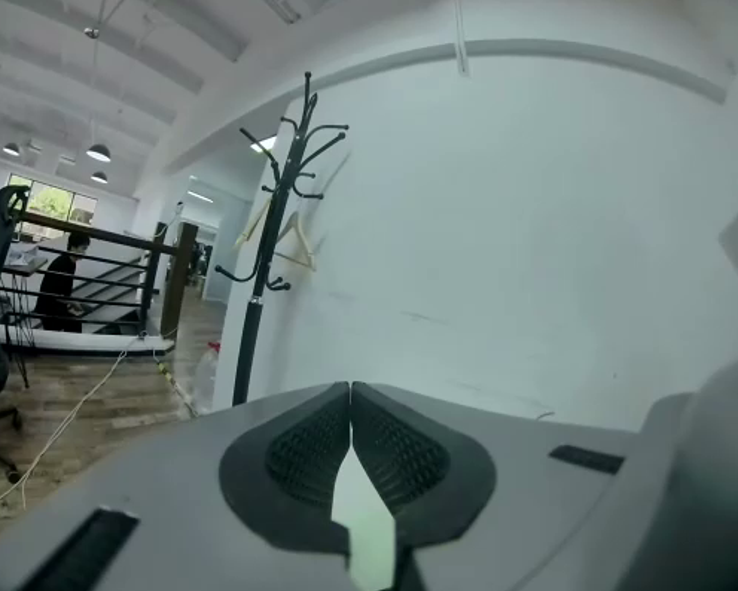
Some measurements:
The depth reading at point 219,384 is 43.9 inches.
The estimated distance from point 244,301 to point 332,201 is 26.3 inches.
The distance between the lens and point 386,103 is 30.1 inches.
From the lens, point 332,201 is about 33.3 inches away.
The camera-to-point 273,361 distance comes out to 36.4 inches.
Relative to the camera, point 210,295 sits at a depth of 153.3 inches.
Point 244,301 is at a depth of 41.1 inches.
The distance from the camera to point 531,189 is 21.3 inches.
